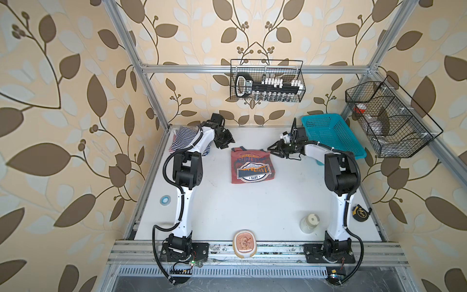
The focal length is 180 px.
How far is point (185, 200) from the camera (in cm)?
64.0
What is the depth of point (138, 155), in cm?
95.4
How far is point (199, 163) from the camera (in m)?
0.64
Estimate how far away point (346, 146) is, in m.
1.08
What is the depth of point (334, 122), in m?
1.16
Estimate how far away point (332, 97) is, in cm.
108.5
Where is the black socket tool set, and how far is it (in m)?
(269, 89), 0.845 m
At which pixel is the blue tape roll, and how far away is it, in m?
(166, 200), 0.903 m
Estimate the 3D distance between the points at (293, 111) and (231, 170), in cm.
56.5
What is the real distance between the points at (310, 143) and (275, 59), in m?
0.48
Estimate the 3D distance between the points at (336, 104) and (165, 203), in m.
1.14
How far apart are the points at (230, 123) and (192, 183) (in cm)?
70.7
